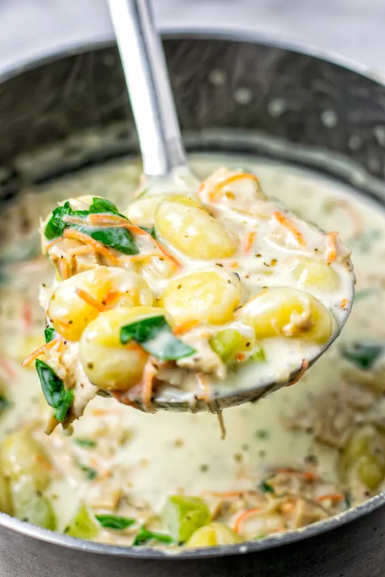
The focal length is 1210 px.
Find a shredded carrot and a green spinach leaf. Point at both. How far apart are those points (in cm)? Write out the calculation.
Shredded carrot: pixel (132, 230), depth ~ 35.4 cm
Green spinach leaf: pixel (95, 232), depth ~ 34.8 cm
Offset in the image plane ~ 1.1 cm
Depth offset = 35.4 - 34.8 = 0.6 cm
Distance = sqrt(offset in the image plane**2 + depth offset**2) = sqrt(1.1**2 + 0.6**2) = 1.3 cm
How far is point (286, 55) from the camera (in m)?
0.470
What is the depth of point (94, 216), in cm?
34.9
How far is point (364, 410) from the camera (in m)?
0.416
